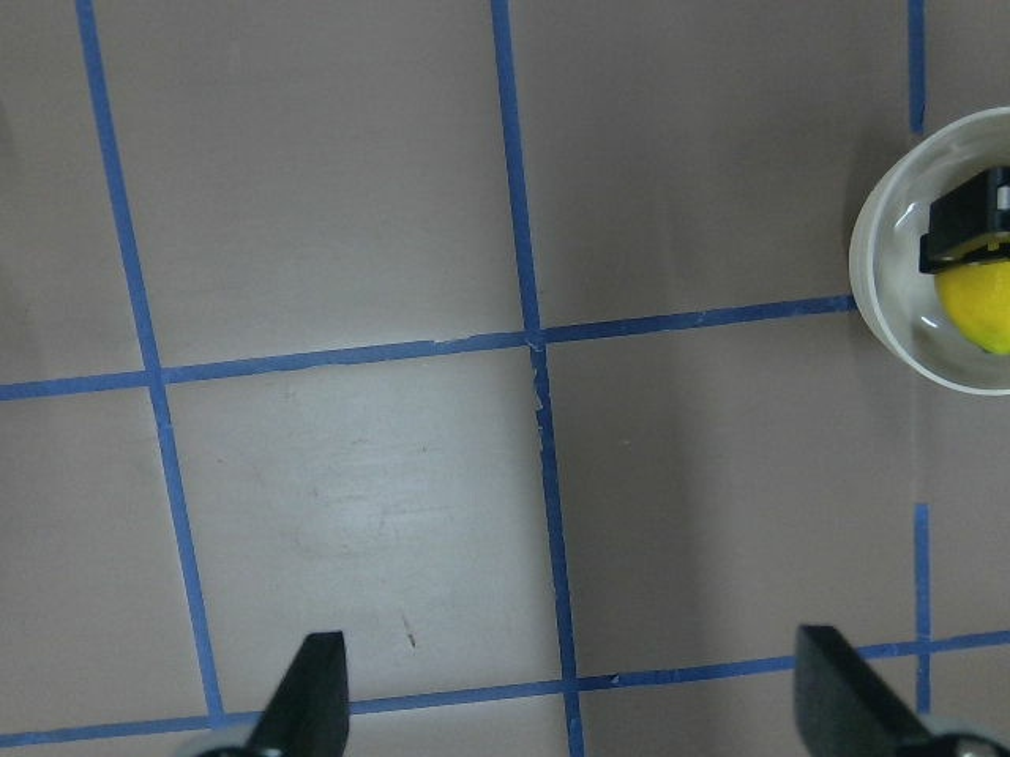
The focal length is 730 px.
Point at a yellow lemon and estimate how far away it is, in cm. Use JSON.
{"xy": [972, 292], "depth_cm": 39.1}
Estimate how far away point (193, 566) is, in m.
0.479
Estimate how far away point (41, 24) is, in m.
0.423
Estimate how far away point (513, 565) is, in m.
0.482
